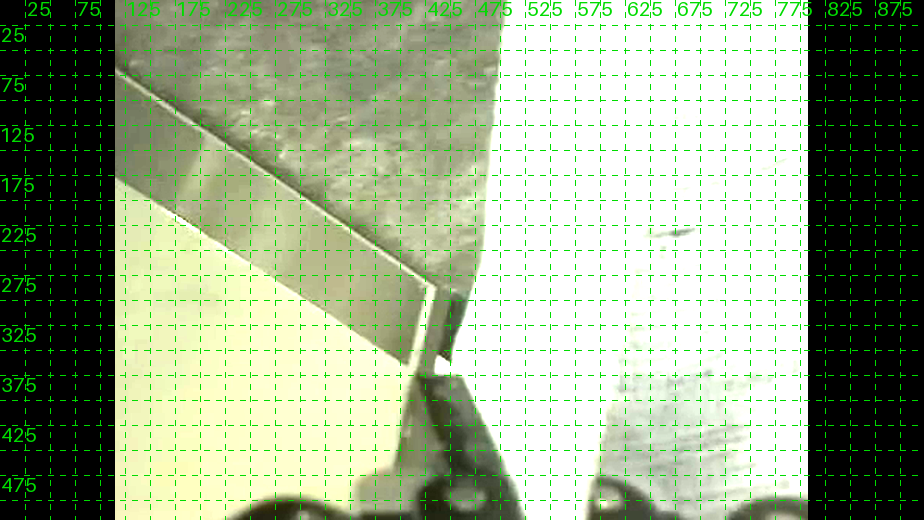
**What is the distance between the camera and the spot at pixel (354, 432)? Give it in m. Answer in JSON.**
{"result_m": 1.94}

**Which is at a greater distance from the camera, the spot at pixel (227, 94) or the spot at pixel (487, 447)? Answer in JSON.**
{"result": "spot at pixel (227, 94)"}

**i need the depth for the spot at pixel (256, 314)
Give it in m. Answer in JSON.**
{"result_m": 1.91}

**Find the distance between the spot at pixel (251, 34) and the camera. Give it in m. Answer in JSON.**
{"result_m": 1.70}

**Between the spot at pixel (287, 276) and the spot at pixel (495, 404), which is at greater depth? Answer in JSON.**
{"result": "spot at pixel (287, 276)"}

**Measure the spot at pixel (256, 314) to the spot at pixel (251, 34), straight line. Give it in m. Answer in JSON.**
{"result_m": 0.49}

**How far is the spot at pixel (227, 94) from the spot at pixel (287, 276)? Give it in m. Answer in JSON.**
{"result_m": 0.33}

